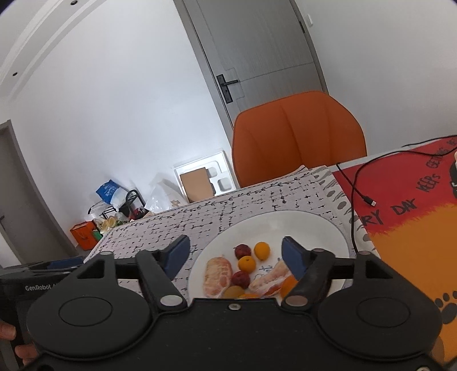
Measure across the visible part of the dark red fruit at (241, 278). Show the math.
Physical size ~ 2.4 cm
Edge pixels: (232, 275), (250, 282)
Size in pixels = sqrt((250 - 232)**2 + (282 - 275)**2) = 19 px
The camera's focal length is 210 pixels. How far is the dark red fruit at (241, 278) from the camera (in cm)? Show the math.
Distance = focal length * physical size / size in pixels = 210 * 2.4 / 19 = 26.5 cm
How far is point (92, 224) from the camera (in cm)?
199.2
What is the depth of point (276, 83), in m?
1.46
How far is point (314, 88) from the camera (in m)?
1.45
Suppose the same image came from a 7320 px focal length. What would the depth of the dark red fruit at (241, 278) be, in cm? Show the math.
Distance = focal length * physical size / size in pixels = 7320 * 2.4 / 19 = 924.6 cm
